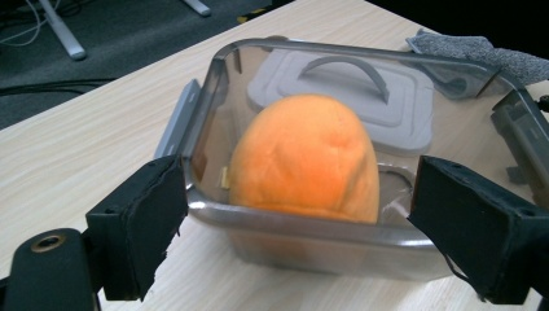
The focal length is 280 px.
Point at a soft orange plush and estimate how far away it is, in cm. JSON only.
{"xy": [303, 166], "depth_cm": 18.8}
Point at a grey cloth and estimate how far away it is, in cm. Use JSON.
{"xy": [523, 65], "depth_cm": 38.3}
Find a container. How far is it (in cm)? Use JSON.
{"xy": [435, 96], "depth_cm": 26.0}
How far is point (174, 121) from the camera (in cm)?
19.8
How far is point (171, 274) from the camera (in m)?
0.241
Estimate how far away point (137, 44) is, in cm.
150.0
